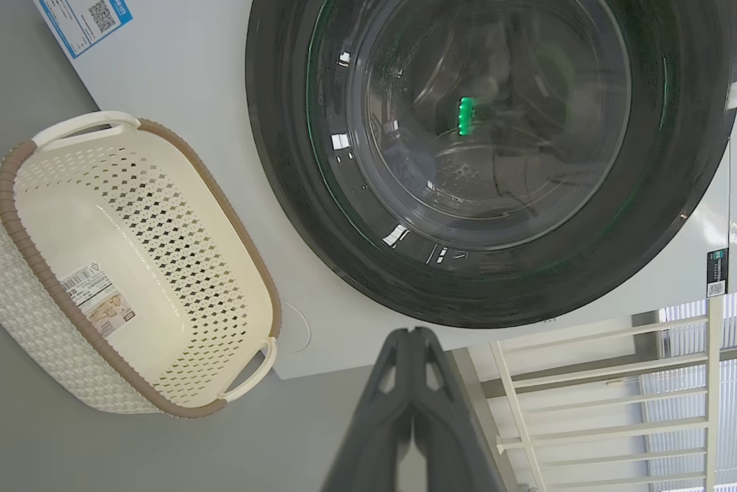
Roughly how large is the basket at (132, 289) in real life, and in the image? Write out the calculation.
Physical size: about 26.6 cm
Edge pixels: (29, 141), (216, 410)
Size in the image = sqrt((216 - 29)^2 + (410 - 141)^2) = 328 px
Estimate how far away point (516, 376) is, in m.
1.645
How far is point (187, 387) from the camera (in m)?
0.408
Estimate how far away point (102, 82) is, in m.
0.430
